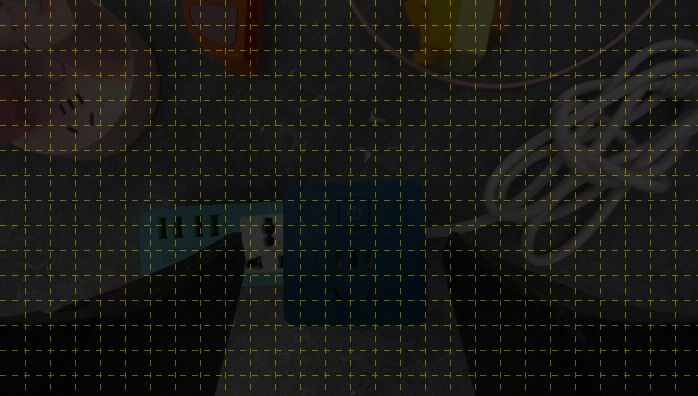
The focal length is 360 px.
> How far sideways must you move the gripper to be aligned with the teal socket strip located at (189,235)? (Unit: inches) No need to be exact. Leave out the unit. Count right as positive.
-4
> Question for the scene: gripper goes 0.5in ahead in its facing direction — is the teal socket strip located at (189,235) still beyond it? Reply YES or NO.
YES
